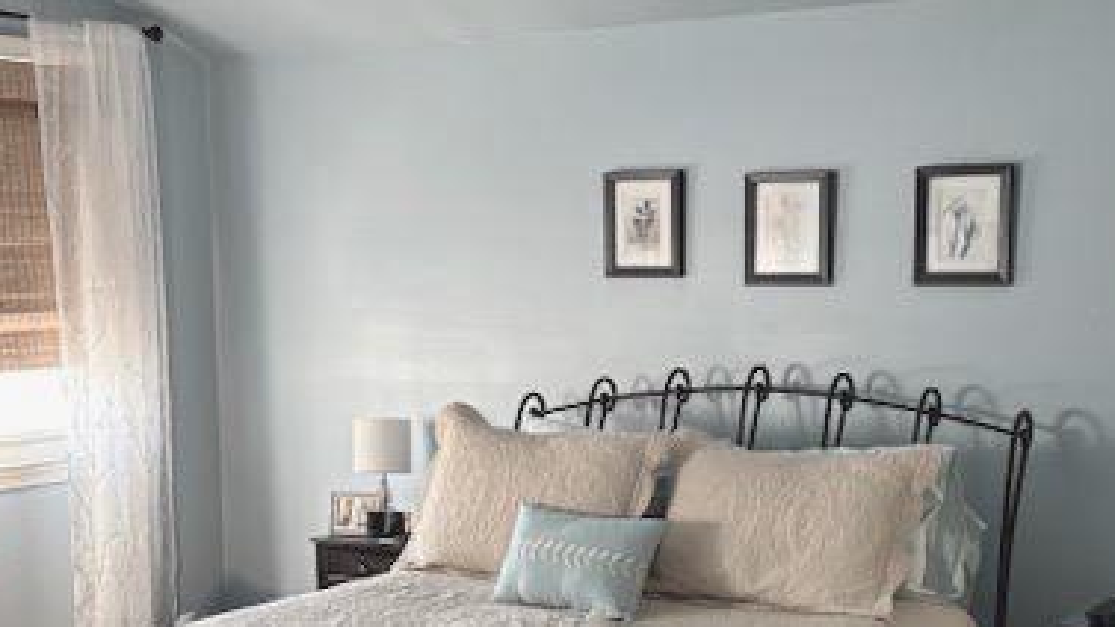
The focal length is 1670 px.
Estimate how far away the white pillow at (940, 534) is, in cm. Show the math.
Endpoints: (944, 444), (947, 600)
Real size ≈ 38.7 cm
Apparent size = sqrt((947 - 944)^2 + (600 - 444)^2) = 156 px
Depth = focal length * real size / apparent size = 1670 * 38.7 / 156 = 414.3 cm
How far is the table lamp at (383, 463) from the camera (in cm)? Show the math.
Endpoints: (381, 416), (381, 535)
Real size ≈ 36.9 cm
Apparent size = 535 - 416 = 119 px
Depth = focal length * real size / apparent size = 1670 * 36.9 / 119 = 517.8 cm
